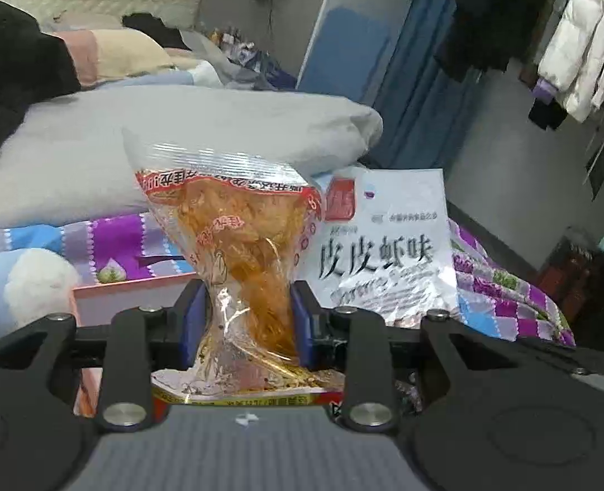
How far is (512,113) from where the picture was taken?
2100 mm

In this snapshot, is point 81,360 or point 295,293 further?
point 295,293

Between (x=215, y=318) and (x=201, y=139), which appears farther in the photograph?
(x=201, y=139)

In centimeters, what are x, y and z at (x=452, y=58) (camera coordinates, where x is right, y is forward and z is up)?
(60.1, 142.6, 69.3)

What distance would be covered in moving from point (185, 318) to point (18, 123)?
2.540 feet

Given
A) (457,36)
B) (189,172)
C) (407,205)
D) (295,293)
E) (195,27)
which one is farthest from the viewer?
(195,27)

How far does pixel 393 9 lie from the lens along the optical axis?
82.02 inches

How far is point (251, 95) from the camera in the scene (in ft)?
3.51

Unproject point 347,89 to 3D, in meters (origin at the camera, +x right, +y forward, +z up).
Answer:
(0.221, 1.806, 0.701)

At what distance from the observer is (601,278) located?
4.865ft

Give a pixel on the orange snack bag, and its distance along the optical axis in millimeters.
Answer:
(245, 244), 162 millimeters

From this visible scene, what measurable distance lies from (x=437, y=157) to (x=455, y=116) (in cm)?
27.7

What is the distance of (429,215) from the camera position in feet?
0.84

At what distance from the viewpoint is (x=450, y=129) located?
2305 millimetres

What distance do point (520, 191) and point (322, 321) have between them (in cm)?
246.2

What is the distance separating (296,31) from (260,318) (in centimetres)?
207.5

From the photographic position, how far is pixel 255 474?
0.05 m

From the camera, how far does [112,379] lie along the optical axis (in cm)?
7.0
